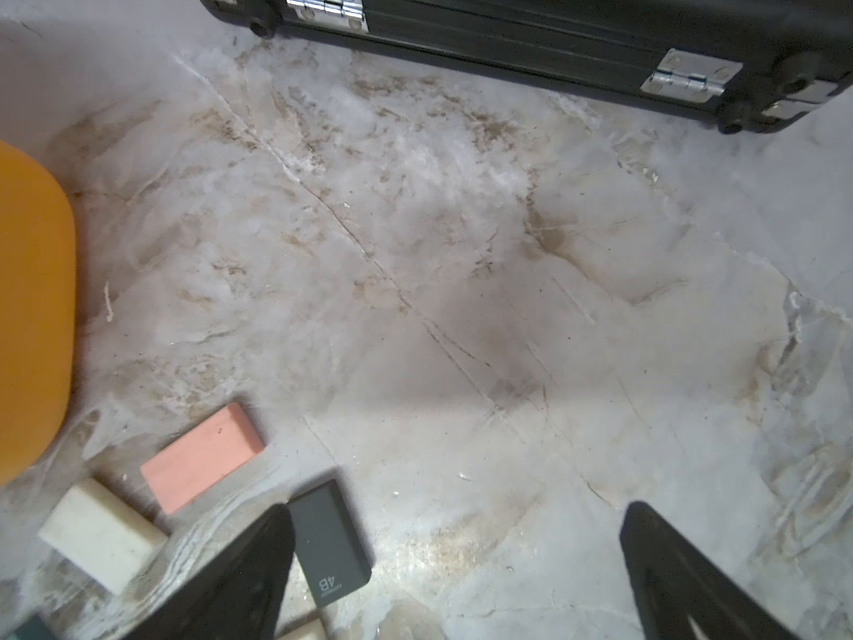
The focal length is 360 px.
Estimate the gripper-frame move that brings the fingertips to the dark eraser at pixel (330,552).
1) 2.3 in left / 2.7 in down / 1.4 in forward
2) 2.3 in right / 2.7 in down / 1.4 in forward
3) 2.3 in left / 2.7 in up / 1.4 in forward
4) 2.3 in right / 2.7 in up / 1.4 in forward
1
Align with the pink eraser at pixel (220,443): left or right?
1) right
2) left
2
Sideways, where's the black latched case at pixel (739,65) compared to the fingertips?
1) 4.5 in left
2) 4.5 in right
2
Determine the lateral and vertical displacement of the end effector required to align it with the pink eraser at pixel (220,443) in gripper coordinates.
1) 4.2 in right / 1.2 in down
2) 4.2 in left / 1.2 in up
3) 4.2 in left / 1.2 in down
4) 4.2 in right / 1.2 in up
3
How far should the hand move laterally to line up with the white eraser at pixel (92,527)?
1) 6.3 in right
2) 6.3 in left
2
